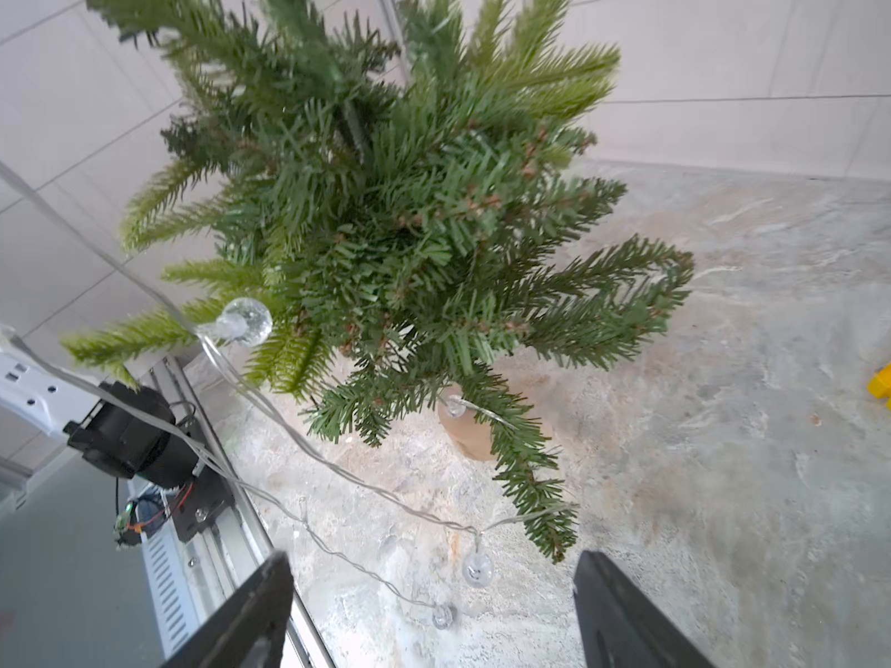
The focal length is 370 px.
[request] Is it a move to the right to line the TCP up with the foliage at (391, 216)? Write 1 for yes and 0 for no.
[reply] 0
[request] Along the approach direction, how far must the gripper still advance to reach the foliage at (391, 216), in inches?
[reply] ~4 in
